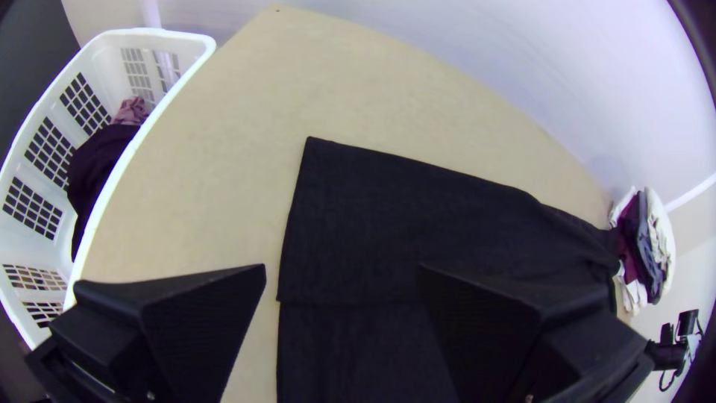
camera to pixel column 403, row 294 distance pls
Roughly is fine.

About 9 inches.

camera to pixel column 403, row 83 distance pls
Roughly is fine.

About 13 inches.

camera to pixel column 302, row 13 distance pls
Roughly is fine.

About 14 inches.

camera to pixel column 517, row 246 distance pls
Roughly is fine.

About 11 inches.

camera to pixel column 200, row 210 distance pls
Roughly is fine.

About 9 inches.

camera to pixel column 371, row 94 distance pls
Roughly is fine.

About 12 inches.

